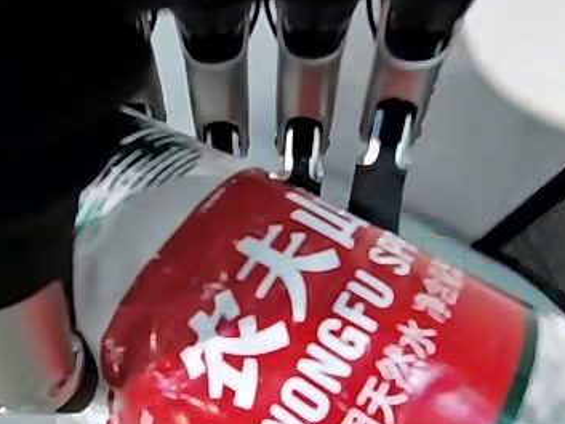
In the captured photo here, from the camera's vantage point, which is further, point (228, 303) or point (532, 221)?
point (532, 221)

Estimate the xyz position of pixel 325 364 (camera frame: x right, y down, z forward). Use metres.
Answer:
(0.007, 0.025, 0.083)

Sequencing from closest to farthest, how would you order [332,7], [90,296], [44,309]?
[44,309] < [90,296] < [332,7]

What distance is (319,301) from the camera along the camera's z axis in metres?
0.088

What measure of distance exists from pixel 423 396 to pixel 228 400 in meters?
0.031

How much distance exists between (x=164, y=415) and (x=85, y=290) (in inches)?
1.13

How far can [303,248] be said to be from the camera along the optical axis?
9.4 centimetres

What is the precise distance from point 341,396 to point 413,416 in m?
0.011

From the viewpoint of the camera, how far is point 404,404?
0.080m

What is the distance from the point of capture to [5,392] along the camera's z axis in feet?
0.257

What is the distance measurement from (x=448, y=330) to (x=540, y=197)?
84.8 cm

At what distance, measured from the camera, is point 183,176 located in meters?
0.104

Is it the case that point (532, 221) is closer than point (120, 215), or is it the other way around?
point (120, 215)

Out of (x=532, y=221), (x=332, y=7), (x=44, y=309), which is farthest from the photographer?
(x=532, y=221)

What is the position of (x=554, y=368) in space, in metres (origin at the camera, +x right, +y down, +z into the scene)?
(0.042, 0.025, 0.085)

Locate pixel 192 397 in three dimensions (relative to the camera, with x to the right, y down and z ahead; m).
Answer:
(-0.015, 0.033, 0.084)

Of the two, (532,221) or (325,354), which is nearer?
(325,354)

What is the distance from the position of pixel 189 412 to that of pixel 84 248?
0.039 meters

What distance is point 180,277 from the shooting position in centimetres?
9.2

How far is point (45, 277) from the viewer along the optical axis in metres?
0.069

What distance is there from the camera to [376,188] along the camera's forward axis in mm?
168

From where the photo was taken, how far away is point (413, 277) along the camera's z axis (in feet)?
0.310

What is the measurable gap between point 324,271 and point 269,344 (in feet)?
0.056
